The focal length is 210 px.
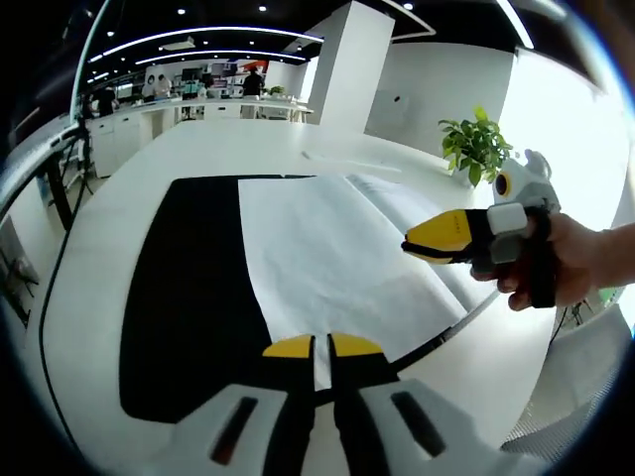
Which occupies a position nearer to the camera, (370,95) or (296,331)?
(296,331)

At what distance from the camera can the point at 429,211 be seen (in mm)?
337

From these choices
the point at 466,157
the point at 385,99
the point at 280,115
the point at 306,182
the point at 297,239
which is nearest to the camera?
the point at 297,239

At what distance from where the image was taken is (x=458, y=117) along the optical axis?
1.92m

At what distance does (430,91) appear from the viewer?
2165mm

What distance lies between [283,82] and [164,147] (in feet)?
22.32

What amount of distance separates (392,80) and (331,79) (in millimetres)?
1355

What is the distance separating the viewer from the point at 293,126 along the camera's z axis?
2.594 ft

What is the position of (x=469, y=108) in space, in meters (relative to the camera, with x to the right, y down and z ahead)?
(1.882, -1.632, 1.744)

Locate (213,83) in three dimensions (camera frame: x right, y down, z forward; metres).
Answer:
(-2.329, -3.371, 3.193)

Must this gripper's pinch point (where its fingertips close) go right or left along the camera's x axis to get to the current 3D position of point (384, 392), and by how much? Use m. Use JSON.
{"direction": "right", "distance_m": 0.018}

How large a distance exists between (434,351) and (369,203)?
214mm

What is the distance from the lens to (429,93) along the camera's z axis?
2194mm

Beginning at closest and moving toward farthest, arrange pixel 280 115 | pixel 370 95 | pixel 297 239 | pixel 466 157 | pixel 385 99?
pixel 297 239 → pixel 466 157 → pixel 370 95 → pixel 385 99 → pixel 280 115

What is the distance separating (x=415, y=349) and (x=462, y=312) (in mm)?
72

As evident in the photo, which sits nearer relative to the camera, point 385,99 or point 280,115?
point 385,99

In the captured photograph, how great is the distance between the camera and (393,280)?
0.610 ft

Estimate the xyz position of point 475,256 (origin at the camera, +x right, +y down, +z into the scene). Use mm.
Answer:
(124, 15, 133)

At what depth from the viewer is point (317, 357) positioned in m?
0.12

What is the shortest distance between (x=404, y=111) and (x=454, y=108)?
33.81 inches

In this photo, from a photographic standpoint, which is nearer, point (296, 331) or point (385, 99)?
point (296, 331)

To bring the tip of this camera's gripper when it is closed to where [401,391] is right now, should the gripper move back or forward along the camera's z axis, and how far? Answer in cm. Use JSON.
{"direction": "back", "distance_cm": 6.2}

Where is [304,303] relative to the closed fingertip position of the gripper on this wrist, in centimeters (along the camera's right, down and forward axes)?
(-1.6, -0.9, 3.7)

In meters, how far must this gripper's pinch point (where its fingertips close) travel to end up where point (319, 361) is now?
0.02

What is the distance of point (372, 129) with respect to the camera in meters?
3.28

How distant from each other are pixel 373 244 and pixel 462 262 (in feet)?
0.32

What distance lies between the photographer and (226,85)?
11.168ft
